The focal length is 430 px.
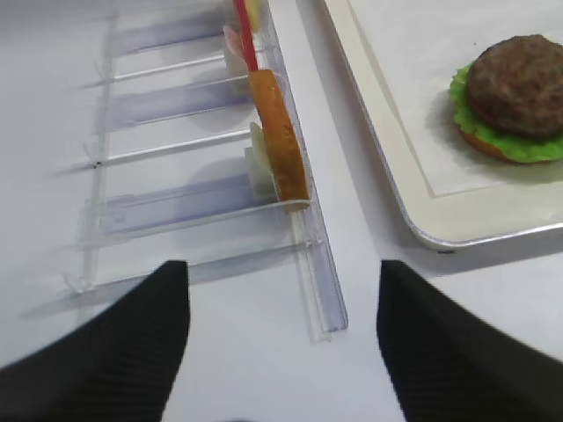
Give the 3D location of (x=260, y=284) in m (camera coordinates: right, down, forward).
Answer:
(-0.015, 0.065, 0.298)

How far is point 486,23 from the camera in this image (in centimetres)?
42.3

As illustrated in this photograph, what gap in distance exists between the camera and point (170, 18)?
1.612 ft

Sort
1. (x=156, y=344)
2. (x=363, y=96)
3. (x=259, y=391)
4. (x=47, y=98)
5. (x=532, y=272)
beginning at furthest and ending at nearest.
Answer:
(x=47, y=98) > (x=363, y=96) > (x=532, y=272) > (x=259, y=391) > (x=156, y=344)

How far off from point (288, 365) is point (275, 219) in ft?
0.344

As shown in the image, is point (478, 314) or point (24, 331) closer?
point (478, 314)

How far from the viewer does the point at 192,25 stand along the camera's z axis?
47.9 cm

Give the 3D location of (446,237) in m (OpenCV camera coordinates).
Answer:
(0.109, 0.031, 0.289)

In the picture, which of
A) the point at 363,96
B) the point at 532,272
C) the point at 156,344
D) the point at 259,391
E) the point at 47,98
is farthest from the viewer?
the point at 47,98

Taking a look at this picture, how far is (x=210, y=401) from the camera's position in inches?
10.22

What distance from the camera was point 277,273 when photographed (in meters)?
0.301

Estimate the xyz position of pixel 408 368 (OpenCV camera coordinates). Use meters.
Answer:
(0.028, 0.040, 0.097)

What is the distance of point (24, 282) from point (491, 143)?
1.174ft

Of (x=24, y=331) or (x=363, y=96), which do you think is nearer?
(x=24, y=331)

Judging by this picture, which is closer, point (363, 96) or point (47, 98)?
point (363, 96)

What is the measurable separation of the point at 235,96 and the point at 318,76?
0.264 ft

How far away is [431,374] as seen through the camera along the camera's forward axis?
85 mm

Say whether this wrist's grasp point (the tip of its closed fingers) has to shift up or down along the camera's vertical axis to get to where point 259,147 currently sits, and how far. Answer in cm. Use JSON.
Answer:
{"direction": "up", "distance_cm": 5.8}

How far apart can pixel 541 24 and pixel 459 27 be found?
0.075 metres

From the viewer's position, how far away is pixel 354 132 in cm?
36.6

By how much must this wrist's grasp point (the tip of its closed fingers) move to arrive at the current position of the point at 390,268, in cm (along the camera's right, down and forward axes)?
(2.6, -0.8, -1.1)

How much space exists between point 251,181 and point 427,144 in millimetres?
145

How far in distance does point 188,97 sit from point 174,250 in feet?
0.536

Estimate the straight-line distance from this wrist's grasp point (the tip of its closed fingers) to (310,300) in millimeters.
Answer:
173

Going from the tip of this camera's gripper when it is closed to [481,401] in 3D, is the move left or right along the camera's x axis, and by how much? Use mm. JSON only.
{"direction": "right", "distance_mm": 28}

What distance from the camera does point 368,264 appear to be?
0.298m

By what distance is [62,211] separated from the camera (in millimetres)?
353
